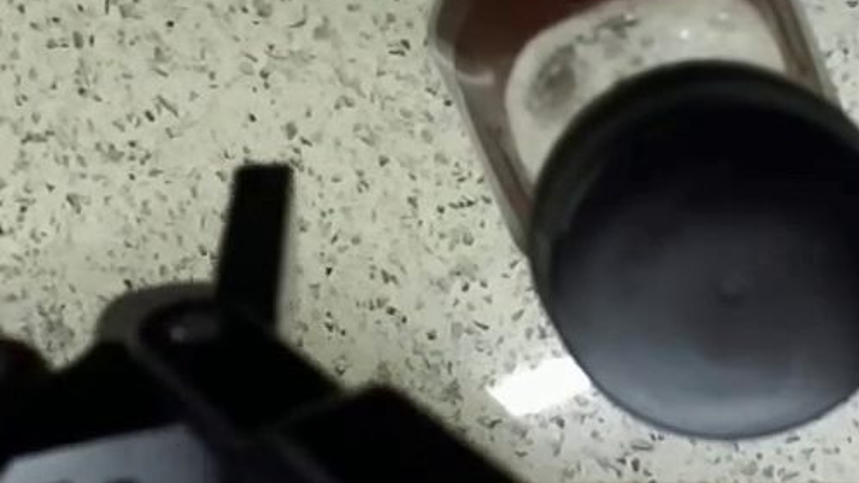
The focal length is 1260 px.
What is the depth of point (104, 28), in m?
0.356
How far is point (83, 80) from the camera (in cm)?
36.0
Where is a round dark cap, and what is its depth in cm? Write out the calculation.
Location: (721, 233)
Edge pixels: (635, 77), (806, 420)
Span in the image = sqrt((806 - 635)^2 + (420 - 77)^2) = 383 px
Actual span: about 4.1 cm
Depth = focal length * actual span / span in the image = 1260 * 4.1 / 383 = 13.5 cm
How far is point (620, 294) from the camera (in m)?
0.137
